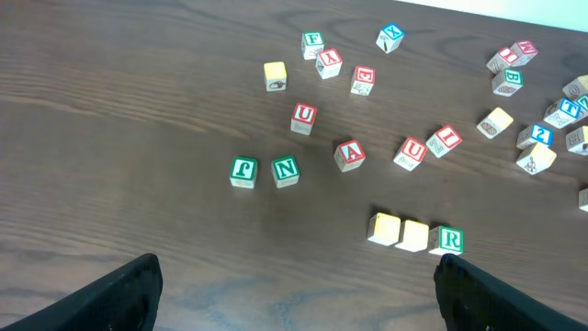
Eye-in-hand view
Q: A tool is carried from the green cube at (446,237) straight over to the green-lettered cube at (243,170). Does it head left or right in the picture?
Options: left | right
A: left
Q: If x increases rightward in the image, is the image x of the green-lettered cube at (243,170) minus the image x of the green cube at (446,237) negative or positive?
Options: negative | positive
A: negative
